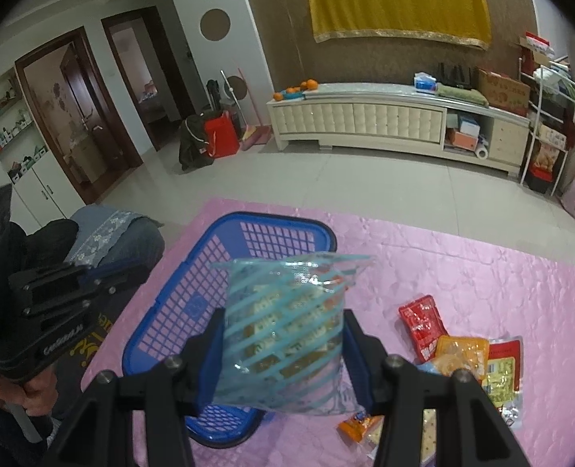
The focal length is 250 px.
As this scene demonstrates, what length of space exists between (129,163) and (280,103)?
7.345 ft

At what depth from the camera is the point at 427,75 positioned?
1.081 m

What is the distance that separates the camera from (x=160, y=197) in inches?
67.62

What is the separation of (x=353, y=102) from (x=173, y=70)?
286.6cm

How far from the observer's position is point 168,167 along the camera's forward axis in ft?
6.963

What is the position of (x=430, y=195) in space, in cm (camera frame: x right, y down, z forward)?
(72.3, -20.4, 109.0)

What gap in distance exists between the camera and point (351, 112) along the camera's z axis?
1317 millimetres

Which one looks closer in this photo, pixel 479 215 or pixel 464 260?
pixel 464 260

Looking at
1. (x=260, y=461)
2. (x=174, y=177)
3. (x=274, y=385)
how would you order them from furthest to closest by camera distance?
(x=174, y=177) > (x=260, y=461) > (x=274, y=385)

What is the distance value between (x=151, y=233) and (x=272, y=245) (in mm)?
567

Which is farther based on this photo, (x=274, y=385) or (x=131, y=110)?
(x=131, y=110)

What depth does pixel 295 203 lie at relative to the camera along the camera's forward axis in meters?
1.252

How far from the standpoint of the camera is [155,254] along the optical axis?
731 millimetres

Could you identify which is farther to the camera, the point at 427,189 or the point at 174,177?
the point at 174,177

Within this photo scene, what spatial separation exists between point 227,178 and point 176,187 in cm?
46.9

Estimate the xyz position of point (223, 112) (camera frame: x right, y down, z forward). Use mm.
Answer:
(-497, -960, 1732)

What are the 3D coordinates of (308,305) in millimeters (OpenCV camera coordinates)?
(8, 28, 93)

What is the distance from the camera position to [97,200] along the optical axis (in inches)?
86.80

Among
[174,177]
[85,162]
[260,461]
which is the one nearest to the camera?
[260,461]

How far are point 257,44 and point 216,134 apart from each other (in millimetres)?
800

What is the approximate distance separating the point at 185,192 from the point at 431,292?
1688 mm

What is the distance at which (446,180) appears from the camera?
1.141 metres

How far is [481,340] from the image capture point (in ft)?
0.762
